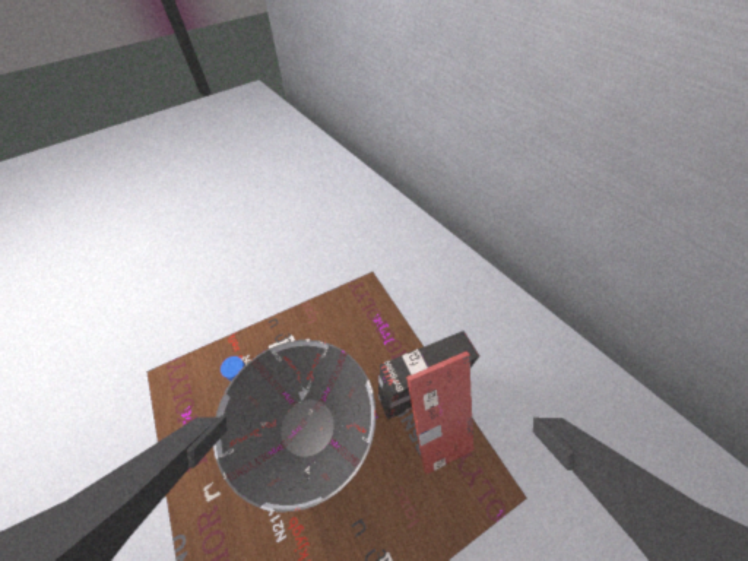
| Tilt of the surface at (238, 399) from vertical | 29° |
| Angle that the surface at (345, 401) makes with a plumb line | 37° |
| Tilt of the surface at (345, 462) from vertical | 32° |
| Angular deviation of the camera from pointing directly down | 34° |
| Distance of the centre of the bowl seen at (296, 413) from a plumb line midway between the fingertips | 11.0 cm |
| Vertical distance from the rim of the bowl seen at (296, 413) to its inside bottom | 8.3 cm |
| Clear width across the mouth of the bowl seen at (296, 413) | 18.2 cm |
